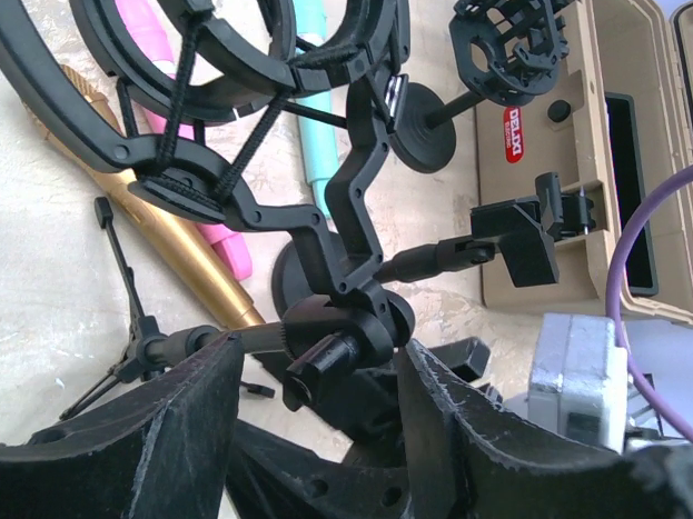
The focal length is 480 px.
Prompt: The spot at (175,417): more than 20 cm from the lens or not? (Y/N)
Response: N

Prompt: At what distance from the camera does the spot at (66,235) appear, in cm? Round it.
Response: 33 cm

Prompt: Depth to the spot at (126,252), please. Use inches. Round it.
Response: 14 in

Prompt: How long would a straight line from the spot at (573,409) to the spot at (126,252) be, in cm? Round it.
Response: 32 cm

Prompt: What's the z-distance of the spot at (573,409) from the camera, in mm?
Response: 140 mm

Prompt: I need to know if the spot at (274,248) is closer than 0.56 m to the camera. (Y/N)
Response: Y

